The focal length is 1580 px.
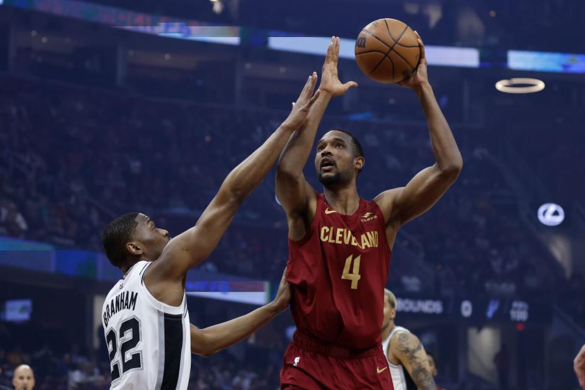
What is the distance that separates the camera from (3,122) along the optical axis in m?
44.6

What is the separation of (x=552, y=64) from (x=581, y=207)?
6604 millimetres

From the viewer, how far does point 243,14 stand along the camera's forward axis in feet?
193

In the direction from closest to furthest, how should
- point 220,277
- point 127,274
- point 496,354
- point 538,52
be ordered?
point 127,274 → point 220,277 → point 496,354 → point 538,52

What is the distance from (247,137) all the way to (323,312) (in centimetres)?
4672

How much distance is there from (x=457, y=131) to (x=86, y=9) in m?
17.0

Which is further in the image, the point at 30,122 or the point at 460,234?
the point at 460,234

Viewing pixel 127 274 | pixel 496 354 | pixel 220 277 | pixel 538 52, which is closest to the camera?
pixel 127 274

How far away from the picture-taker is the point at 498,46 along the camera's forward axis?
6144cm

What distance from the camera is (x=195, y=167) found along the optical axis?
51937 mm

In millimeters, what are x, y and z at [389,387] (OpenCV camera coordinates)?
(519, 1034, 8484)

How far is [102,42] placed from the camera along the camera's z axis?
5378 centimetres

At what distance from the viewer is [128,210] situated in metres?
45.7

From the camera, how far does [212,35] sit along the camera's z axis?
56219 mm

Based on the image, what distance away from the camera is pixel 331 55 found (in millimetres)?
8703

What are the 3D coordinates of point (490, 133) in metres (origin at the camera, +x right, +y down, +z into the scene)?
(7.65, -2.39, 61.06)

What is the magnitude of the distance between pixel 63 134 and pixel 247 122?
10260 mm

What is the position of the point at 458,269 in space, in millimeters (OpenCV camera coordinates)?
(5471, 2460, 52000)

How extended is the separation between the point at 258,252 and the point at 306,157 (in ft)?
133

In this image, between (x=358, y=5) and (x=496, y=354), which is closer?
(x=496, y=354)

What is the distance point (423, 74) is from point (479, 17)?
55590 mm

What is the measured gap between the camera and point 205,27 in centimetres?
5609

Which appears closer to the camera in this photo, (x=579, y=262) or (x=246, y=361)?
(x=246, y=361)
